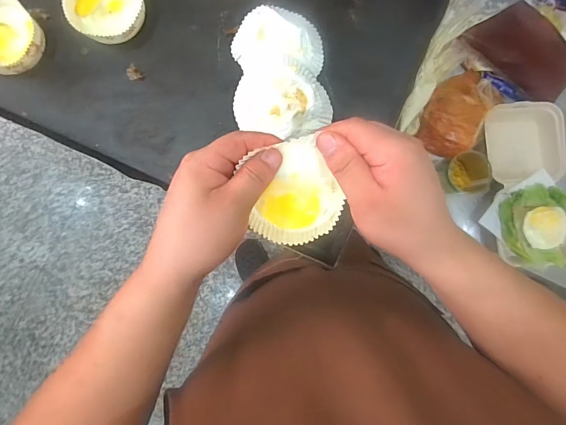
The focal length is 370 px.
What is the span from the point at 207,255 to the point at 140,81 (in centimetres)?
30.5

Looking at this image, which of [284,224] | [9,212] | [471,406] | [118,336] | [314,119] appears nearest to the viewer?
[471,406]

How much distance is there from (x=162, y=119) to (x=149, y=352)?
287mm

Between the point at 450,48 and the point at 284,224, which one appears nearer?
the point at 284,224

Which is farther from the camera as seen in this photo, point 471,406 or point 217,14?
point 217,14

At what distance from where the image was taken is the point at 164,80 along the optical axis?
1.546 feet

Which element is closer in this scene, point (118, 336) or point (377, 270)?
point (118, 336)

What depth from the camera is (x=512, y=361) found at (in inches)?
12.09

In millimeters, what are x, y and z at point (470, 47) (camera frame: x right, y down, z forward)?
(361, -320, 688)

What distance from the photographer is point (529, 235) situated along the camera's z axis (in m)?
0.66

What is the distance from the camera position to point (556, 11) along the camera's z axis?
732 mm

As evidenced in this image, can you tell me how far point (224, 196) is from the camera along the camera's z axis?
282 mm

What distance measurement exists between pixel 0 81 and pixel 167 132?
9.25 inches

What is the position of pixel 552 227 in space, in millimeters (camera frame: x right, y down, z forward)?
(478, 24, 659)

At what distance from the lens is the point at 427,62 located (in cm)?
67.7

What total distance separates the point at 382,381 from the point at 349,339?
0.143 ft

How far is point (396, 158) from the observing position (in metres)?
0.27

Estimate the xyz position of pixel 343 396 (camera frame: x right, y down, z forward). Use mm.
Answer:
(41, 122, 260)

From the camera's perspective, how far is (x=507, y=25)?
2.157 feet

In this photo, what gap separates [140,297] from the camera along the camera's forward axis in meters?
0.29

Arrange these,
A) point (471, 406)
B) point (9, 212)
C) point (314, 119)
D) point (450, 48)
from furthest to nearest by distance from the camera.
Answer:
point (9, 212) > point (450, 48) > point (314, 119) > point (471, 406)

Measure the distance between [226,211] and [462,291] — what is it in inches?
7.55

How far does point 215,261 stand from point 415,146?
0.18m
